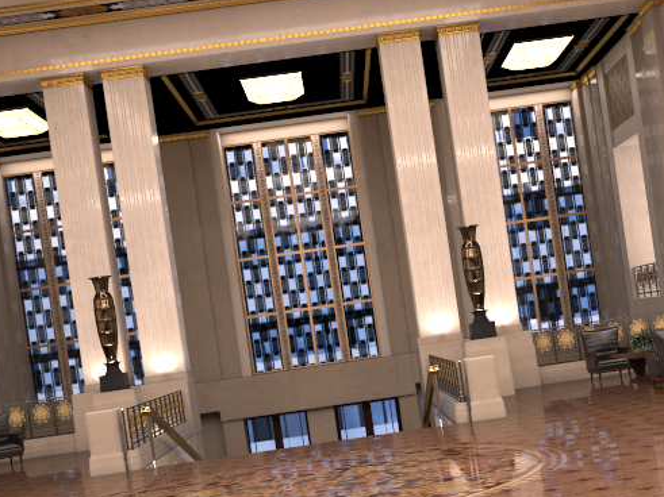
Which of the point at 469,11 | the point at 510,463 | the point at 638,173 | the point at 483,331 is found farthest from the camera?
the point at 638,173

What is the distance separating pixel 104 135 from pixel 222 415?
6.80 metres

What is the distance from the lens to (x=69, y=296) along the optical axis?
1098 inches

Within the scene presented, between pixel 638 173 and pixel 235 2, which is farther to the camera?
pixel 638 173

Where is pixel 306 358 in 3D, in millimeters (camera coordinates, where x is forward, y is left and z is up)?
(27719, 595, -2573)

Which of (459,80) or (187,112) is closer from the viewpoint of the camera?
(459,80)

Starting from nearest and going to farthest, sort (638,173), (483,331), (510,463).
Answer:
(510,463) < (483,331) < (638,173)

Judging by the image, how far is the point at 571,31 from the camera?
23.1 metres

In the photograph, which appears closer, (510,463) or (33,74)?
(510,463)

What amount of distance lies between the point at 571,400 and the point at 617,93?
10423mm

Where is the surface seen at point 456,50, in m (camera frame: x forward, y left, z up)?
(20.72, -2.15, 3.40)

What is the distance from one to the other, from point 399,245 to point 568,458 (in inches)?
678

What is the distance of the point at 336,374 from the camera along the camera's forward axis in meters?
26.7

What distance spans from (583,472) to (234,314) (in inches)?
729

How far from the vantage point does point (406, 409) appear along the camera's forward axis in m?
26.7

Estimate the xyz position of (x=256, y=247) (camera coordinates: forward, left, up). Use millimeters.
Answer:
(27914, 1751, 2)

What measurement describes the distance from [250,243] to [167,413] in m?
10.0

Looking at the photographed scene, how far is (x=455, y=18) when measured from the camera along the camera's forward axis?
2060cm

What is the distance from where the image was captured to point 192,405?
20.3m

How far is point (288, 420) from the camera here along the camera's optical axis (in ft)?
89.0

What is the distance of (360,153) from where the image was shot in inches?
1081

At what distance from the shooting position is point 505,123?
28041mm

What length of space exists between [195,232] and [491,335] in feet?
33.6
